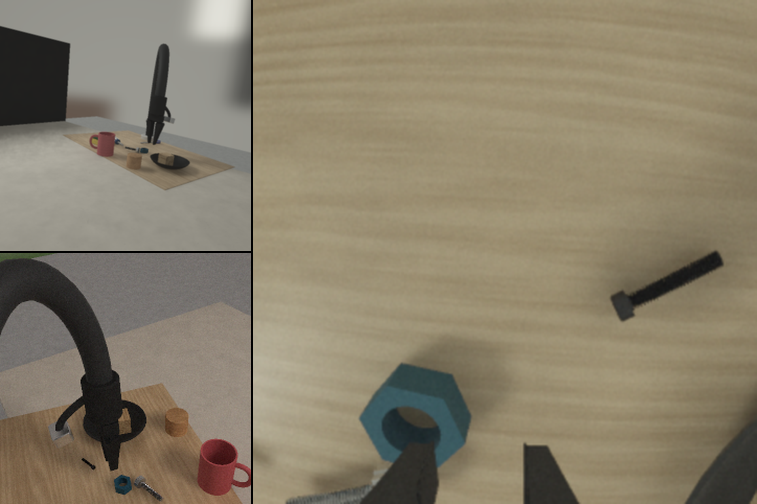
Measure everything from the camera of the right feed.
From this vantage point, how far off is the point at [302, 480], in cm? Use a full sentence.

In camera coordinates, the point at [302, 480] has a depth of 17.3 centimeters.

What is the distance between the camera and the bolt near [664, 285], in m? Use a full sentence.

The depth of the bolt near [664, 285] is 0.135 meters.

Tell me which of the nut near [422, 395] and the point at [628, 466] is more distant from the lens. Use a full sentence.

Between the nut near [422, 395] and the point at [628, 466], the object deeper in the scene is the point at [628, 466].

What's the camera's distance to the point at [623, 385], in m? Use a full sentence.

The point at [623, 385] has a depth from the camera of 0.151 meters.

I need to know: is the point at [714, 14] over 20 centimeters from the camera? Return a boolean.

False

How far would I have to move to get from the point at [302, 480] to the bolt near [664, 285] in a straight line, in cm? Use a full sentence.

Measured point to point, the point at [302, 480] and the bolt near [664, 285] are 17.2 centimeters apart.

